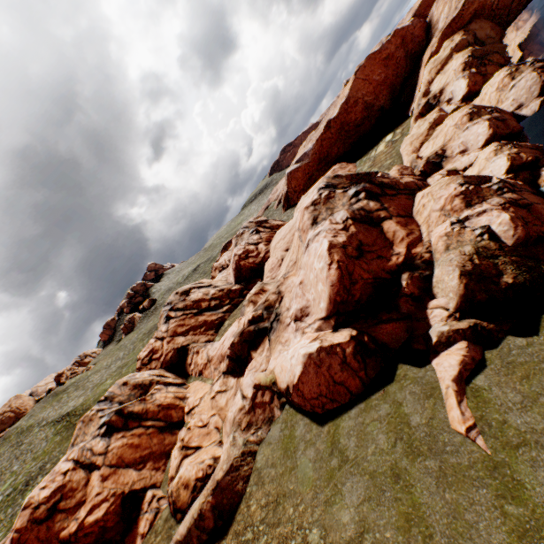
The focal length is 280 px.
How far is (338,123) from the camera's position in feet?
162

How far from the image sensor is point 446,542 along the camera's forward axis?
841cm

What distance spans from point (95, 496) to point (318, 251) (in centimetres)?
2223

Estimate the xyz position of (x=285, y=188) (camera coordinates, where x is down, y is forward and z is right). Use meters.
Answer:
(-16.62, 56.18, 2.63)

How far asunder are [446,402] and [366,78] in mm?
53812

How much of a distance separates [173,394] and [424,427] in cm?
2270

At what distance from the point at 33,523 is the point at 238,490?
14756 millimetres

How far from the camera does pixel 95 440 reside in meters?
22.4

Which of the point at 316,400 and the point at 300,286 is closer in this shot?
the point at 316,400

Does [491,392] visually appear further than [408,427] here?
No

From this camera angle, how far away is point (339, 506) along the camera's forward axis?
1118 centimetres

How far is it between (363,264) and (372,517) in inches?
440

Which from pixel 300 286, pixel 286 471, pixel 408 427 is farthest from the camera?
pixel 300 286

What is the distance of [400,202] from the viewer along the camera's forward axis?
19198 millimetres

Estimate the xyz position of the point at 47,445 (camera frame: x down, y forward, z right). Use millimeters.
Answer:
(27003, 44161, -35080)

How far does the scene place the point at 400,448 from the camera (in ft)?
36.2

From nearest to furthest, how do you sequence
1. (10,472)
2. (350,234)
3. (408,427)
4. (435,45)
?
(408,427) → (350,234) → (435,45) → (10,472)

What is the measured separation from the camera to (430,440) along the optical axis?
413 inches

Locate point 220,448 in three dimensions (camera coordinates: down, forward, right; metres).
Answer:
(11.54, 18.58, -3.36)

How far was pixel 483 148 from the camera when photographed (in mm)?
20509

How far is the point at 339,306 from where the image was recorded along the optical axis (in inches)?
644

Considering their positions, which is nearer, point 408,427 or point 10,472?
point 408,427

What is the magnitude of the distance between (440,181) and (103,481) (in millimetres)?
29874
